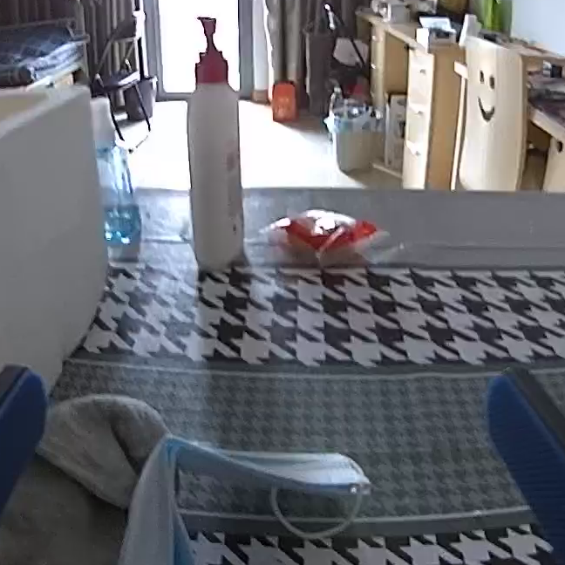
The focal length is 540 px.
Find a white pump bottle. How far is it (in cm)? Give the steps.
Pixel: (214, 174)
Edge pixels: (208, 17), (219, 270)
Span in the image = sqrt((219 - 208)**2 + (270 - 17)**2) = 253 px
Actual span ~ 19.9 cm
Distance from the camera = focal length * actual span / span in the image = 540 * 19.9 / 253 = 42.5 cm
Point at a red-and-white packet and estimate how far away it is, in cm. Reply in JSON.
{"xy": [326, 235], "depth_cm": 43.7}
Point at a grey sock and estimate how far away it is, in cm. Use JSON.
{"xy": [64, 514], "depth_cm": 19.2}
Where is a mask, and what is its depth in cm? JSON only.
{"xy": [169, 541], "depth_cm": 16.9}
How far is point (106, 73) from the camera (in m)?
3.15
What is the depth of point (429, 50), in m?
1.74
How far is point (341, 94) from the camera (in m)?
3.07
